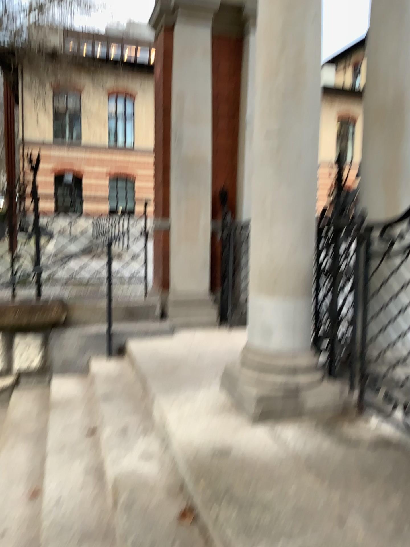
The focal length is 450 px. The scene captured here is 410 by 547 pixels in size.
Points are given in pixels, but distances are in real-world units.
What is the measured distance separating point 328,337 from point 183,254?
7.03 ft

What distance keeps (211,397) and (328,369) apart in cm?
77

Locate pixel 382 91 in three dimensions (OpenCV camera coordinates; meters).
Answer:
(1.06, -1.04, 2.69)

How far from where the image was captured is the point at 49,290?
4387mm

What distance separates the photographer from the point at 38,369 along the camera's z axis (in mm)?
4141

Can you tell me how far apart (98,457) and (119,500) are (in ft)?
1.46

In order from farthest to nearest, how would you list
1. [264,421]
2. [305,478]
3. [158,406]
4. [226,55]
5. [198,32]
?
[226,55] > [198,32] > [158,406] > [264,421] > [305,478]

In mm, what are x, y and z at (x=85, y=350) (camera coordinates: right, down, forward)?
(-1098, 767, 4188)

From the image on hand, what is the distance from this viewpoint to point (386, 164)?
8.88ft

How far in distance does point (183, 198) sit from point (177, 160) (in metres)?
0.39

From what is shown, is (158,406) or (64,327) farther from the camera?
(64,327)

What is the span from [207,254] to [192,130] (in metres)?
1.27

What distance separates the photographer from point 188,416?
2514 mm

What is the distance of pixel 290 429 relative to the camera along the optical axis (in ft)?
7.72

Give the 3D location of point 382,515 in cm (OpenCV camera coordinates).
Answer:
(66, 91, 167)

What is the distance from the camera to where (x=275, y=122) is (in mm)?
2467

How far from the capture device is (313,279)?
109 inches

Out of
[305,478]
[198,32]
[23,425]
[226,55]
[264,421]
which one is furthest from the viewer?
[226,55]

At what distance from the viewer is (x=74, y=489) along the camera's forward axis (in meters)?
2.29

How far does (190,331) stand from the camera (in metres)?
4.36

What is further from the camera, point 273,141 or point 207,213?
point 207,213

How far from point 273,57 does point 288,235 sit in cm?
96
